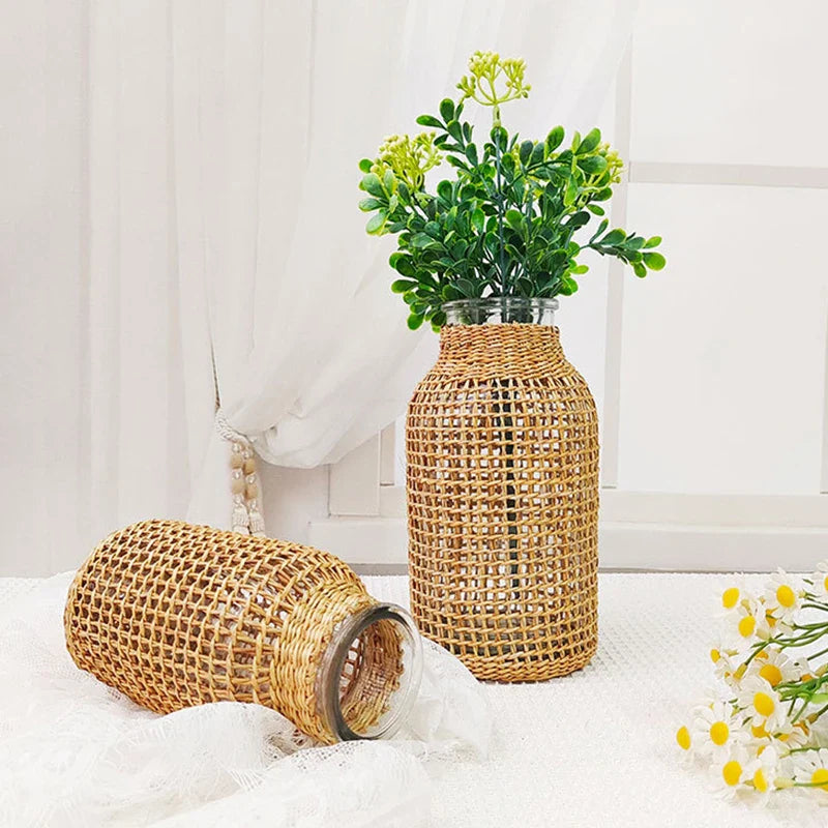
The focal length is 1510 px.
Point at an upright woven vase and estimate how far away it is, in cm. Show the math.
Location: (505, 502)
Opposite edges: (499, 316), (514, 679)
Span in the image = √((514 − 499)² + (679 − 316)²) = 363 px
Actual span ≈ 19.7 cm
Depth = focal length × actual span ÷ span in the image = 1510 × 19.7 ÷ 363 = 81.9 cm
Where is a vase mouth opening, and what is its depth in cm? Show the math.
Location: (370, 674)
Opposite edges: (349, 740), (392, 603)
Span in the image = √((392 − 349)² + (740 − 603)²) = 144 px
Actual span ≈ 6.6 cm
Depth = focal length × actual span ÷ span in the image = 1510 × 6.6 ÷ 144 = 69.2 cm
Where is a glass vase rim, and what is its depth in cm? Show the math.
Location: (338, 662)
Opposite edges: (345, 741), (390, 602)
Span in the image = √((390 − 345)² + (741 − 602)²) = 146 px
Actual span ≈ 6.4 cm
Depth = focal length × actual span ÷ span in the image = 1510 × 6.4 ÷ 146 = 66.2 cm
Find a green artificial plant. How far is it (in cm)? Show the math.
Location: (494, 203)
Opposite edges: (359, 186), (659, 238)
Span in the image = √((659 − 359)² + (238 − 186)²) = 304 px
Actual span ≈ 16.7 cm
Depth = focal length × actual span ÷ span in the image = 1510 × 16.7 ÷ 304 = 83.0 cm
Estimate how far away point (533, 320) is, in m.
0.84
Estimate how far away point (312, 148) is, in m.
1.23
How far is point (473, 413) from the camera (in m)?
0.81
